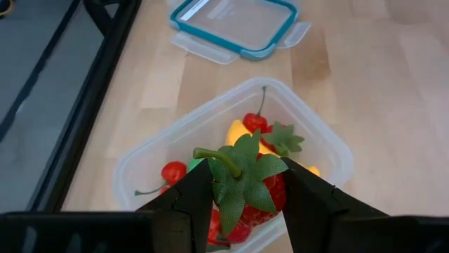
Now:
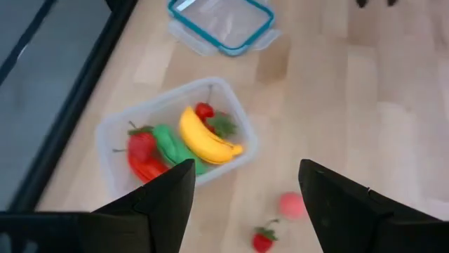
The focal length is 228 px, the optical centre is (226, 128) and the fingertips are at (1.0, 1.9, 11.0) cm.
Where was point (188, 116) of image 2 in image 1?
[237, 133]
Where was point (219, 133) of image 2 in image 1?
[284, 152]
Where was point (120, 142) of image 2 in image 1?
[142, 183]
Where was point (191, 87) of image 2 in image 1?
[232, 95]
